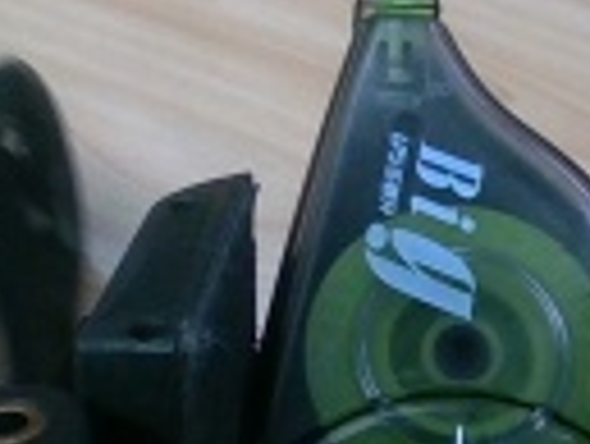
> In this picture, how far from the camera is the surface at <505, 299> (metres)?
0.091 metres
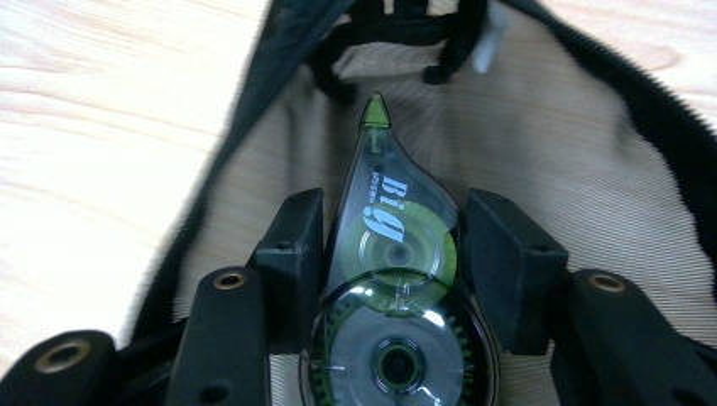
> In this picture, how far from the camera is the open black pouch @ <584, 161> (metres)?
0.143 metres
